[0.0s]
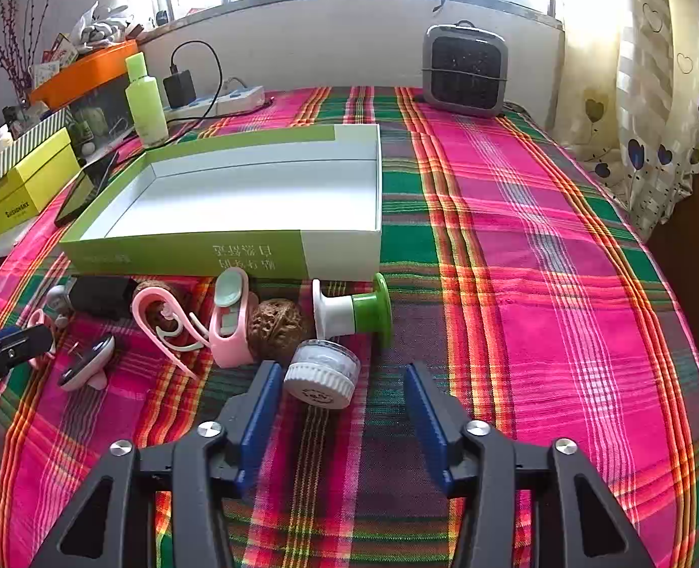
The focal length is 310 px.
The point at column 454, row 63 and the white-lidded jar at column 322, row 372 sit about four hundred twenty millimetres from each other.
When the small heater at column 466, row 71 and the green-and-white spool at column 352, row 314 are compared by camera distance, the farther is the small heater.
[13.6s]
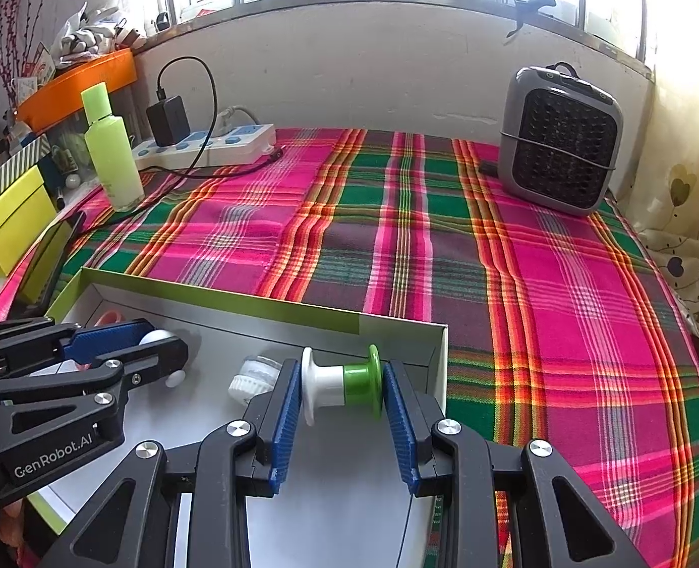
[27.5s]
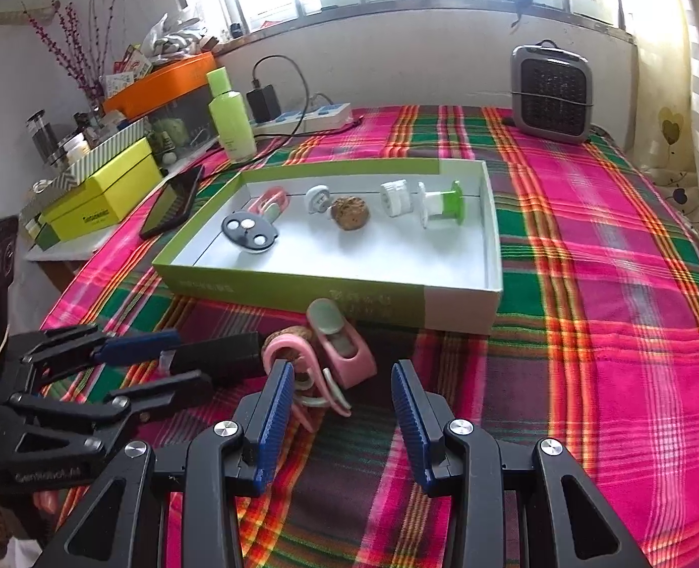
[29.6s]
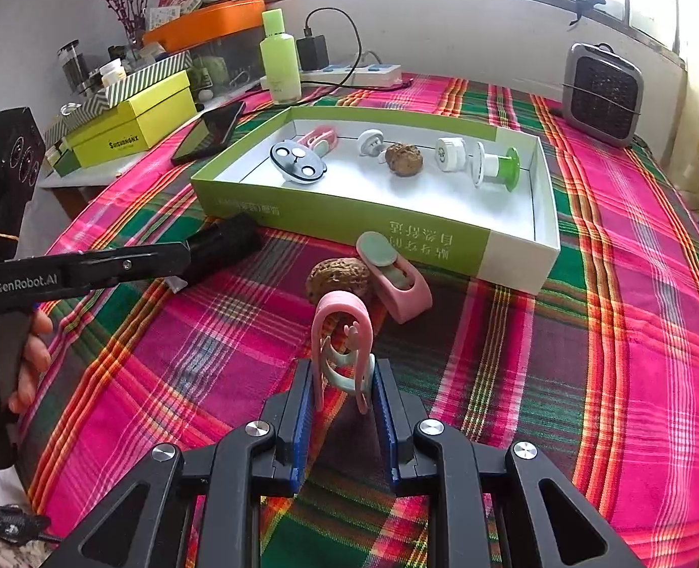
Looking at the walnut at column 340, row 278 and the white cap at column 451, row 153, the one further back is the white cap.
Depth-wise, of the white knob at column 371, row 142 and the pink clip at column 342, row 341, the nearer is the pink clip.
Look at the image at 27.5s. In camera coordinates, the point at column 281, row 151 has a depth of four hundred twenty-three millimetres.
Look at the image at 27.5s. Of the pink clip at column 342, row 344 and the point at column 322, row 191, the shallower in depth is the pink clip at column 342, row 344.
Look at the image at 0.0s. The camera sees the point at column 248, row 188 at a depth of two hundred forty-two millimetres.
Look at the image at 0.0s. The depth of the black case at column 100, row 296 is one hundred thirty-nine millimetres.
